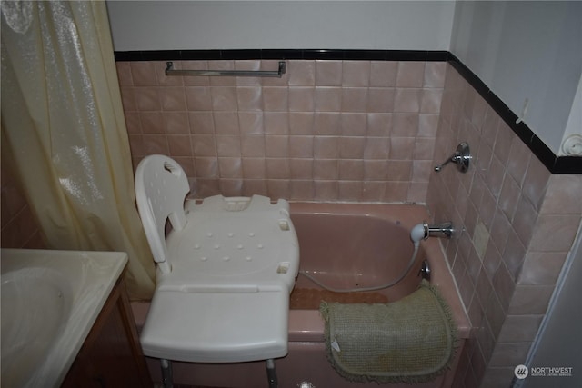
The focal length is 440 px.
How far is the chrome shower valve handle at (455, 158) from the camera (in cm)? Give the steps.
Edges: (435, 172), (467, 142)
Real size ≈ 13.0 cm
Size in the image = √((467 − 435)² + (172 − 142)²) = 44 px
Depth = focal length × real size / size in the image = 440 × 13.0 / 44 = 130.0 cm
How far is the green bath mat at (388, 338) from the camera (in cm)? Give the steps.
Edges: (325, 331), (457, 331)
Real size ≈ 37.5 cm
Size in the image = 457 − 325 = 132 px
Depth = focal length × real size / size in the image = 440 × 37.5 / 132 = 125.0 cm
